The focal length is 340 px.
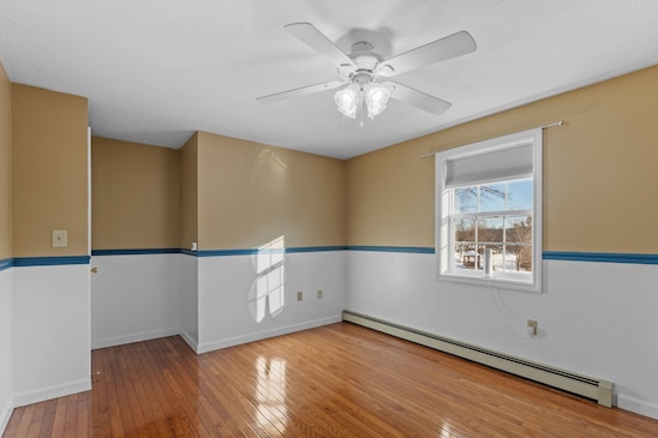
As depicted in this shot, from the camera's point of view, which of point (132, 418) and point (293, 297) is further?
point (293, 297)

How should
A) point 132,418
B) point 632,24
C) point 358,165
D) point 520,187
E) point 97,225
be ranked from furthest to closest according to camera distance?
point 358,165 → point 97,225 → point 520,187 → point 132,418 → point 632,24

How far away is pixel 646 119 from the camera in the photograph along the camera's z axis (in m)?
2.32

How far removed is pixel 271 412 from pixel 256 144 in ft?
9.46

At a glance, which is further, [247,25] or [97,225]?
[97,225]

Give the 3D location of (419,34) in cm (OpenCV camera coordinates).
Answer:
(51, -103, 192)

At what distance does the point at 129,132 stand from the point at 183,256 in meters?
1.49

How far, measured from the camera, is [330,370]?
3087 millimetres

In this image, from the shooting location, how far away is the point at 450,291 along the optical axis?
353 centimetres

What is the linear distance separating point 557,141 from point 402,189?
1.69 m

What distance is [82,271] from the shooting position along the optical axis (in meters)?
2.75

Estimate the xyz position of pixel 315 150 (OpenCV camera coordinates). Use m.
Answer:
(-0.18, -0.90, 4.54)

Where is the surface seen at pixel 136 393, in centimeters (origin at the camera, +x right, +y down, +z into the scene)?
(-151, 137, 269)

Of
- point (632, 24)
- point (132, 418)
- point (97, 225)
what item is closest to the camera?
point (632, 24)

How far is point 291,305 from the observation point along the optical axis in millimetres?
4338

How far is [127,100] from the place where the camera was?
288 centimetres

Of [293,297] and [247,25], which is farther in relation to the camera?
[293,297]

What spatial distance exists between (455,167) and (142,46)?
2.91m

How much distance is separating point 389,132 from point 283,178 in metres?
1.44

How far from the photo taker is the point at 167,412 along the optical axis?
239cm

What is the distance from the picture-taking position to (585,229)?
2590 millimetres

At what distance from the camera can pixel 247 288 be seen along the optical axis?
398 cm

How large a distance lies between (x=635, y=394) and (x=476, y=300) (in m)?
1.27
